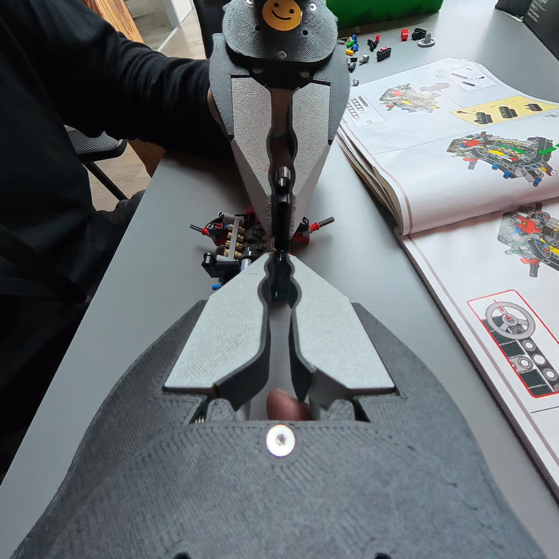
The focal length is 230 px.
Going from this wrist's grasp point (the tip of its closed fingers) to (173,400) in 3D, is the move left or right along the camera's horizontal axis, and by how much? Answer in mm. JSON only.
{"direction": "left", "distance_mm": 27}

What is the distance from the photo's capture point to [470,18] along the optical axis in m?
0.367

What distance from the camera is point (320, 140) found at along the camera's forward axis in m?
0.149

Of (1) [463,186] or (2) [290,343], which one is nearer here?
(2) [290,343]

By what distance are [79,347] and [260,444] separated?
0.716 ft

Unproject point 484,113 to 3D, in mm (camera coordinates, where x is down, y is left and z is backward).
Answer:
(-172, -212, -242)

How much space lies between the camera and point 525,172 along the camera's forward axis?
174mm

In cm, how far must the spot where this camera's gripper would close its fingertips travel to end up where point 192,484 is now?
12.2

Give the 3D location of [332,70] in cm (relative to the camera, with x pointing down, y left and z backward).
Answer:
(-13.8, -3.5, -15.5)

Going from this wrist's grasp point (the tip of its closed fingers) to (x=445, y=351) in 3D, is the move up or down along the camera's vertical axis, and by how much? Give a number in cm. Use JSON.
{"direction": "down", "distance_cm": 6.0}

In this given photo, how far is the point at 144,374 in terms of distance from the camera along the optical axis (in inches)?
2.64

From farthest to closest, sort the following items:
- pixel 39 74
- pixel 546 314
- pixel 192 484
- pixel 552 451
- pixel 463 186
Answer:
pixel 39 74, pixel 463 186, pixel 546 314, pixel 552 451, pixel 192 484

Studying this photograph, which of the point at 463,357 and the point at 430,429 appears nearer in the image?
the point at 430,429

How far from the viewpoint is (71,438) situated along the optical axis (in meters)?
0.160

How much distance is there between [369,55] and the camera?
14.39 inches

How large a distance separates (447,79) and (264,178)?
0.326 metres

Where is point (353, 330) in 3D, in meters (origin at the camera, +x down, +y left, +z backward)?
(0.018, -0.026, -0.083)

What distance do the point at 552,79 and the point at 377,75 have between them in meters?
0.191

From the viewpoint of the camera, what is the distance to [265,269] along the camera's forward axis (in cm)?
11.7

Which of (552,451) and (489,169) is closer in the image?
(552,451)

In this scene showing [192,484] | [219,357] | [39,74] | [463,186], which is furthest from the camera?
[39,74]

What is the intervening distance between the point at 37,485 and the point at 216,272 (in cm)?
17.4

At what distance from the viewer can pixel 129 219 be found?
0.423 meters

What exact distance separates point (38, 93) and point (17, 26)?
0.176 ft

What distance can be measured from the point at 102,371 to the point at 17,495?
0.079m

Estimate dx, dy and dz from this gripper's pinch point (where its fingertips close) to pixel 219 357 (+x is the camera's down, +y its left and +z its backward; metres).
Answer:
(0.038, 0.018, 0.080)

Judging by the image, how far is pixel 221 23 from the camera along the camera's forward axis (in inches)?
39.96
